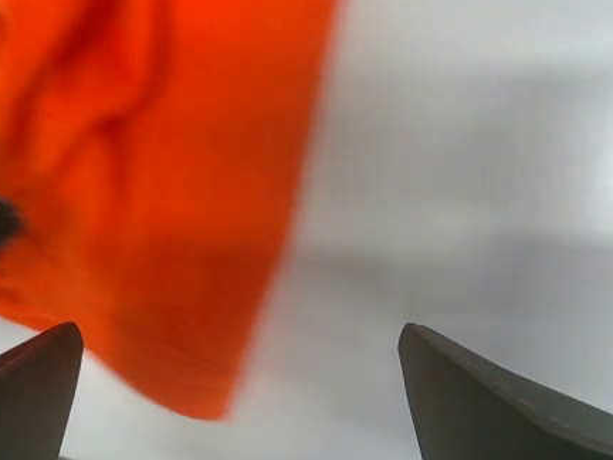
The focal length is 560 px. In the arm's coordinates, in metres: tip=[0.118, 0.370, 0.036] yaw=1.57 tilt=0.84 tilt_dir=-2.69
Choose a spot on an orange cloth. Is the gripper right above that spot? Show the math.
Orange cloth: pixel (136, 66)
Where the gripper would land: (281, 317)
Gap right in the image ≈ -0.043 m
Gap up in the image ≈ 0.079 m
Image right, in the arm's axes = (cos(yaw), sin(yaw)) = (cos(1.57), sin(1.57)) = (0.001, 1.000)
Image up, in the arm's axes = (-sin(yaw), cos(yaw)) = (-1.000, 0.001)
Move = gap right × image right + gap up × image up = -0.043 × (0.001, 1.000) + 0.079 × (-1.000, 0.001) = (-0.079, -0.043) m
New position = tip + move = (0.118, 0.370) + (-0.079, -0.043) = (0.039, 0.327) m
Distance to move = √((-0.079)² + (-0.043)²) = 0.090 m
Lined up (within 0.02 m)? 0.090 ≥ 0.02, so no
